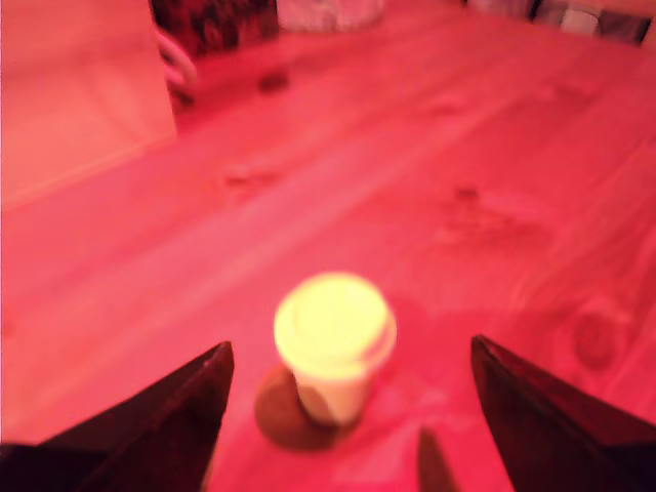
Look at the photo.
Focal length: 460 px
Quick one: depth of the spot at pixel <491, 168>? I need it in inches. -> 10.8
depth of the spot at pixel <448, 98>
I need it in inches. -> 13.7
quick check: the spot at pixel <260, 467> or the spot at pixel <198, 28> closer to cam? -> spot at pixel <260, 467>
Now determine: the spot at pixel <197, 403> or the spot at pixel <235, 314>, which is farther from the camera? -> spot at pixel <235, 314>
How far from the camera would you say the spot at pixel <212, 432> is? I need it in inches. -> 4.4
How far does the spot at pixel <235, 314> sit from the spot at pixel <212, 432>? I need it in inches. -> 3.1
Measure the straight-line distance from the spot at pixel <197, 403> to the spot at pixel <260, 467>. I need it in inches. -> 2.1
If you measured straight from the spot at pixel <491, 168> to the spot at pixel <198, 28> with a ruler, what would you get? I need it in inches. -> 10.8
